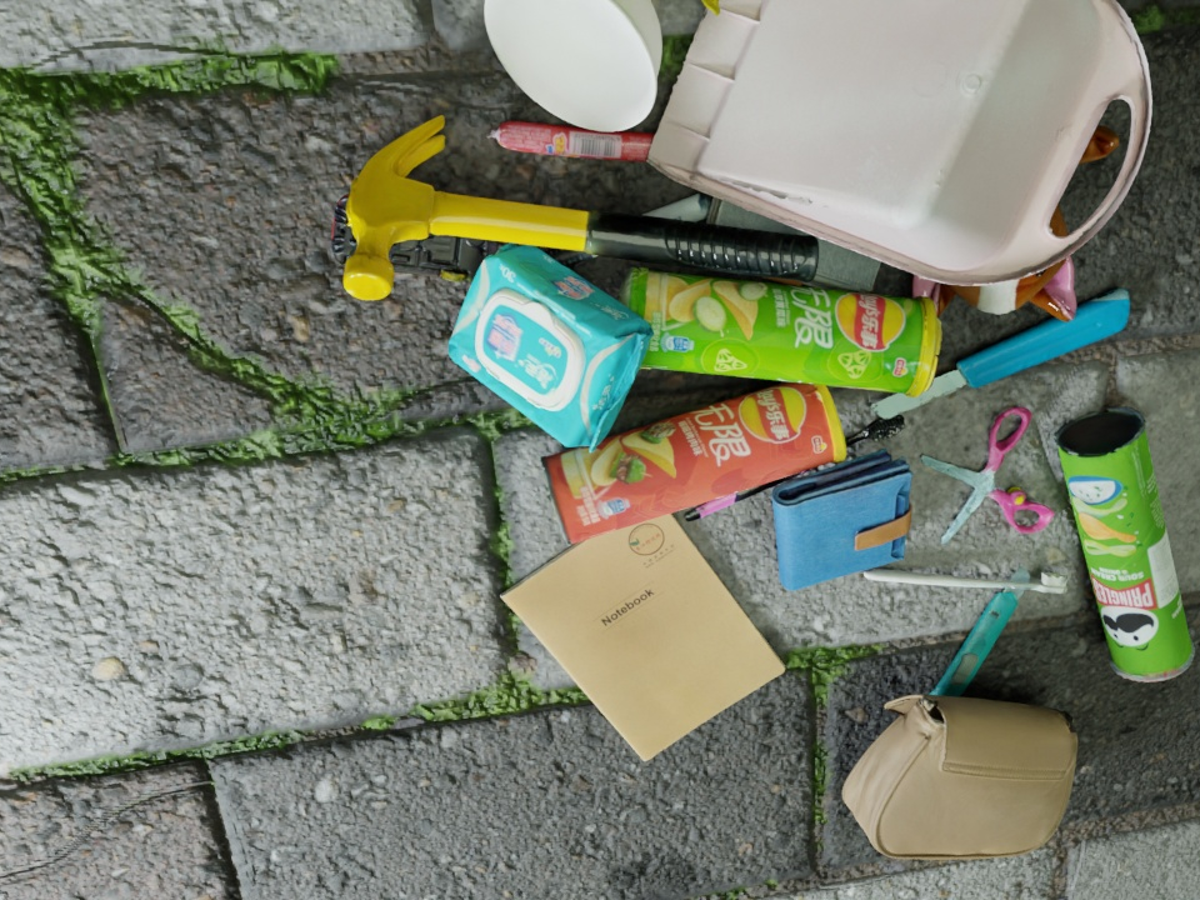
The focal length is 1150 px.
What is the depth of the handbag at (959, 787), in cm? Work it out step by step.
Edge pixels: (845, 779), (1074, 779)
Real size parallel to the image plane ≈ 19.8 cm
Apparent size = 1074 − 845 = 229 px
Depth = focal length × real size / apparent size = 1150 × 19.8 / 229 = 99.4 cm
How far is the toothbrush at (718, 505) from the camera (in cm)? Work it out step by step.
Edge pixels: (683, 515), (903, 418)
Real size parallel to the image plane ≈ 18.8 cm
Apparent size = √((903 − 683)² + (515 − 418)²) = 240 px
Depth = focal length × real size / apparent size = 1150 × 18.8 / 240 = 90.1 cm
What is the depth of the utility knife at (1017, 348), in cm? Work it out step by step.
Edge pixels: (872, 410), (1130, 305)
Real size parallel to the image plane ≈ 21.5 cm
Apparent size = √((1130 − 872)² + (410 − 305)²) = 279 px
Depth = focal length × real size / apparent size = 1150 × 21.5 / 279 = 88.6 cm
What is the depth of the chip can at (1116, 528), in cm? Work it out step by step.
Edge pixels: (1095, 412), (1154, 682)
Real size parallel to the image plane ≈ 23.0 cm
Apparent size = √((1154 − 1095)² + (682 − 412)²) = 276 px
Depth = focal length × real size / apparent size = 1150 × 23.0 / 276 = 95.8 cm
